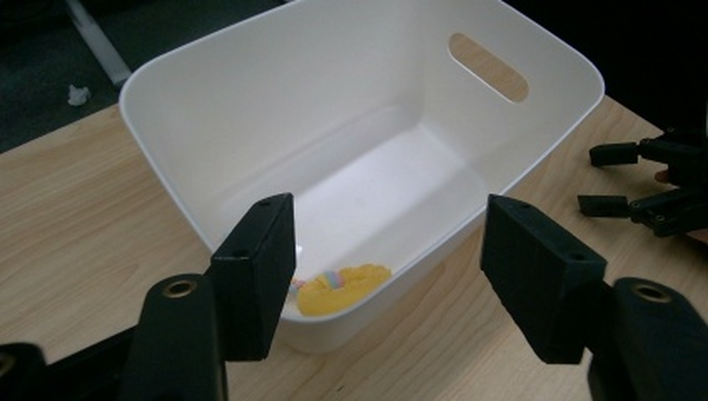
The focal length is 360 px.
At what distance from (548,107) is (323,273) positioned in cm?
21.9

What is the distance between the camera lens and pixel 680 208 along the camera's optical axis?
294 millimetres

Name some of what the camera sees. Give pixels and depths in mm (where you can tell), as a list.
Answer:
- cut-out handle [488,69]: 461 mm
- yellow ring-shaped toy [341,289]

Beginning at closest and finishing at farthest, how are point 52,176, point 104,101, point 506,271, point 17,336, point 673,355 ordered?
point 673,355 → point 506,271 → point 17,336 → point 52,176 → point 104,101

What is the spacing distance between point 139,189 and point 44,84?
1246 millimetres

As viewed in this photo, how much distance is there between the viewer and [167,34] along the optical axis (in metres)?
1.359

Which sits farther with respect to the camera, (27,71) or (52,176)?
(27,71)

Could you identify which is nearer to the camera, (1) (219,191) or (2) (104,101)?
(1) (219,191)

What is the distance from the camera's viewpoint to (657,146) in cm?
34.2

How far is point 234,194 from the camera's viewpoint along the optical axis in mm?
319

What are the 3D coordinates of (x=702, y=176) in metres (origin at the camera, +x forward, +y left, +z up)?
(0.300, -0.290, 0.021)

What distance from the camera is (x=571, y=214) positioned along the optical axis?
0.357m

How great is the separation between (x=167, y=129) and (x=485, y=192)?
0.277 meters

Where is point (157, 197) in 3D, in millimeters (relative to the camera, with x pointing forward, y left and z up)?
(324, 176, 3)

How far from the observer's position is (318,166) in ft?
1.147

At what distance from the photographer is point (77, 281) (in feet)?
0.921

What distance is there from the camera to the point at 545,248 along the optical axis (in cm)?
7.5

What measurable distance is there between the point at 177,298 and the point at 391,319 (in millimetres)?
245
